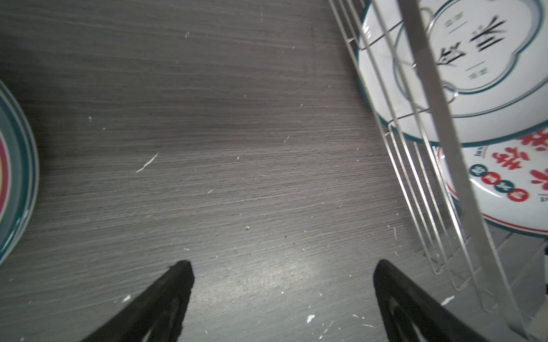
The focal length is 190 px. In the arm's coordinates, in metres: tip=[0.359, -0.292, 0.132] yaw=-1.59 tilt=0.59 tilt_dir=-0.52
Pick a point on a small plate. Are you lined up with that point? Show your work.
Small plate: pixel (507, 166)
Where the gripper would land: (245, 218)
Offset right in the picture ≈ 0.327 m
Offset up in the picture ≈ 0.052 m
Picture right, in the arm's axes = (cos(yaw), sin(yaw)) = (cos(-1.59), sin(-1.59)) = (-0.019, -1.000)
Picture up, in the arm's axes = (-sin(yaw), cos(yaw)) = (1.000, -0.019)
Move = offset right × picture right + offset up × picture up = 0.327 × (-0.019, -1.000) + 0.052 × (1.000, -0.019) = (0.046, -0.328) m
New position = tip + move = (0.359, -0.292) + (0.046, -0.328) = (0.405, -0.620) m
Distance to move = √(0.046² + (-0.328)²) = 0.331 m
Lined up (within 0.02 m)? 0.331 ≥ 0.02, so no
